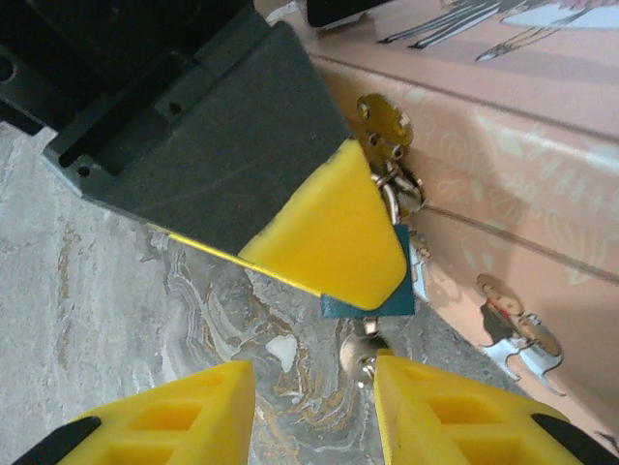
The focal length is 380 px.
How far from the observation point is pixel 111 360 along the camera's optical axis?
10.01 inches

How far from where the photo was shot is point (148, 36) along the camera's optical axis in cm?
6.8

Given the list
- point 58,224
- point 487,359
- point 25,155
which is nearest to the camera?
point 487,359

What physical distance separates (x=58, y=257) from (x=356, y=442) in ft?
0.895

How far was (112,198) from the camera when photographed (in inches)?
2.92

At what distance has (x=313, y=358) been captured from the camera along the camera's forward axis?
21.8 centimetres

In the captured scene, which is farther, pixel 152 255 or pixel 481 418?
pixel 152 255

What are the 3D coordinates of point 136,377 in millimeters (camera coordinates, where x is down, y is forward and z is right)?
(94, 244, -114)

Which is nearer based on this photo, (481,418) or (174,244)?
(481,418)

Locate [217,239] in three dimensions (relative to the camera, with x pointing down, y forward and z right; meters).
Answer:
(0.002, 0.082, -0.021)

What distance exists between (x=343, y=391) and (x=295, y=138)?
0.539 feet

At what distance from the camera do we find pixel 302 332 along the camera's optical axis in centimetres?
22.6

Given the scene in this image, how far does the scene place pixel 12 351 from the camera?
28.1 cm

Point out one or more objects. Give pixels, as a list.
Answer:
- padlock (336, 308)

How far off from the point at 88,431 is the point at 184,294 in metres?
0.206

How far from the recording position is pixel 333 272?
0.339ft

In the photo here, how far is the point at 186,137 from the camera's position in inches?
2.95

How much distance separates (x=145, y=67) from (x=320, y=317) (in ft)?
0.589
